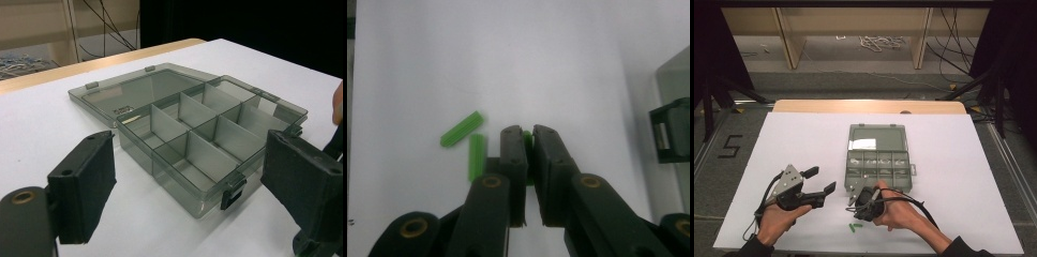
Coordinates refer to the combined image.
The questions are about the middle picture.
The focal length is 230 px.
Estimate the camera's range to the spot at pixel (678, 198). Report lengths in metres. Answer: About 0.119 m from the camera.
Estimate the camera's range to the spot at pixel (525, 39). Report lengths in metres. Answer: About 0.132 m from the camera.
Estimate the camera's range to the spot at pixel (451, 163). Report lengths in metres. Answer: About 0.119 m from the camera.
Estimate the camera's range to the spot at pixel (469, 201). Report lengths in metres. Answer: About 0.060 m from the camera.
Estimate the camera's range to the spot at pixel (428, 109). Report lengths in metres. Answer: About 0.123 m from the camera.
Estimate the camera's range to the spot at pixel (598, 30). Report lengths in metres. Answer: About 0.135 m from the camera.
